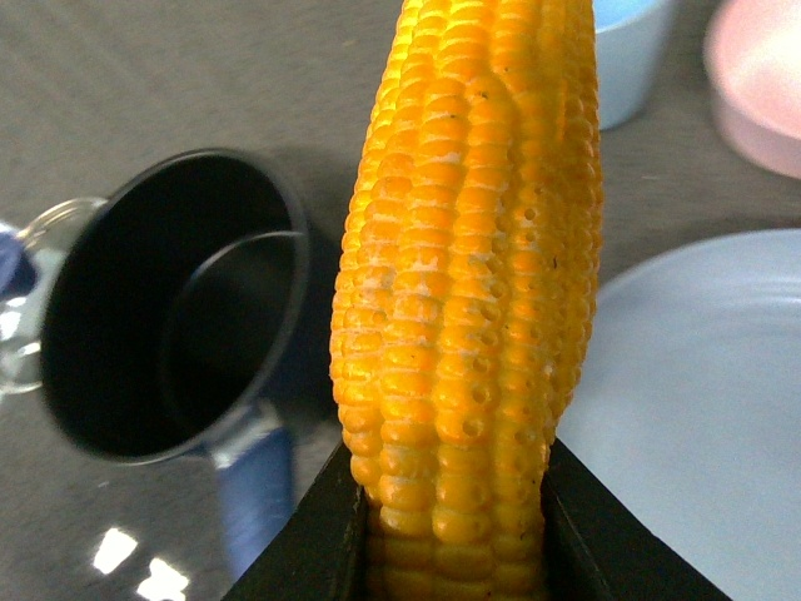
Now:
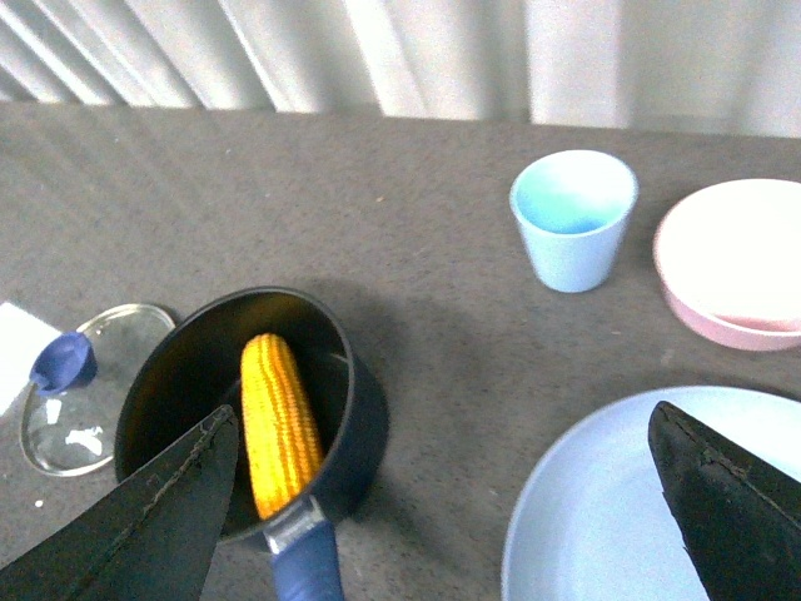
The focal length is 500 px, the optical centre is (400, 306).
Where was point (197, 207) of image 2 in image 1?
[141, 79]
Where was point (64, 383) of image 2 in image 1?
[1, 289]
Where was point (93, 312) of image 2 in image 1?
[39, 212]
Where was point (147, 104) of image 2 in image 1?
out of view
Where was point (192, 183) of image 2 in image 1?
[134, 51]
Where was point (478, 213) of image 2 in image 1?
hidden
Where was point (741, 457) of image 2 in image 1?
on the gripper
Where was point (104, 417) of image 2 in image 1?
hidden
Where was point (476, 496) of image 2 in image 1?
hidden
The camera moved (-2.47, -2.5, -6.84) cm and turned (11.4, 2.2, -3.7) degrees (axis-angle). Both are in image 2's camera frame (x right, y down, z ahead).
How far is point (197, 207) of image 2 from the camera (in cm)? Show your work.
Match in image 1: (141, 79)
Lens distortion: small
Without the rotation = (141, 79) rotated by (-11.4, -2.2, 3.7) degrees = (147, 172)
Shift in x = 147 - 197 = -50 px
Pixels from centre = 147 - 400 = -253 px
Depth = (focal length × move right - pixels from centre × move ahead) / shift = (500 × (-2.47) - (-253) × (-6.84)) / (-50) = (-1235 - 1730.52) / (-50) = -2965.52 / (-50) = 59.3 cm
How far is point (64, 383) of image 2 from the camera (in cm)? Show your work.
Match in image 1: (1, 289)
Lens distortion: small
Without the rotation = (1, 289) rotated by (-11.4, -2.2, 3.7) degrees = (-36, 363)
Shift in x = -36 - 64 = -100 px
Pixels from centre = -36 - 400 = -436 px
Depth = (focal length × move right - pixels from centre × move ahead) / shift = (500 × (-2.47) - (-436) × (-6.84)) / (-100) = (-1235 - 2982.24) / (-100) = -4217.24 / (-100) = 42.2 cm
